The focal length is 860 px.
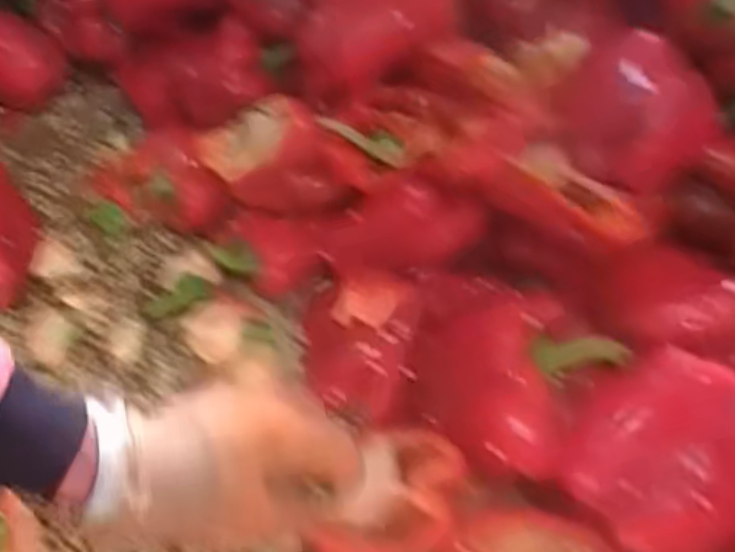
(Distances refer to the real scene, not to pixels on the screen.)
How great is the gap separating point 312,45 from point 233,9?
0.253ft

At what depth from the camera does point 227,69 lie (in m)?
0.63

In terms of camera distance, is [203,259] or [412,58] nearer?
[412,58]

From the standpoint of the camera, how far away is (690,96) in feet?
2.00

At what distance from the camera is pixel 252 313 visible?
644mm

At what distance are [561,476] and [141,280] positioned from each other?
13.11 inches

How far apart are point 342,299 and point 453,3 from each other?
231 millimetres

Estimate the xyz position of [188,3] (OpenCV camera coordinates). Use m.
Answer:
(-0.142, -0.217, 0.657)

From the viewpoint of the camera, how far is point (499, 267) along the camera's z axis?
647mm

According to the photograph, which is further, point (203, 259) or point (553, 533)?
point (203, 259)

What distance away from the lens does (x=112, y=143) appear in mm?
731

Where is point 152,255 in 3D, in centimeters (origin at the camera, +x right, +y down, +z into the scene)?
(-17.5, -1.6, 68.1)

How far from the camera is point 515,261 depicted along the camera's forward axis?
0.64 metres

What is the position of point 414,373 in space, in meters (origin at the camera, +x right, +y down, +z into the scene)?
(0.028, 0.065, 0.613)

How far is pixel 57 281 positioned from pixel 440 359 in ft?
0.98

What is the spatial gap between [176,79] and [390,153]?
199mm

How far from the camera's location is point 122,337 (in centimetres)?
64.5

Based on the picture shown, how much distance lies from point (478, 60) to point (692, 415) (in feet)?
0.86

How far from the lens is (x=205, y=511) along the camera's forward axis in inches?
16.28

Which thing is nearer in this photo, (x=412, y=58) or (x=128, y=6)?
(x=412, y=58)

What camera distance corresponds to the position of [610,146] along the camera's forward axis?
0.59 m
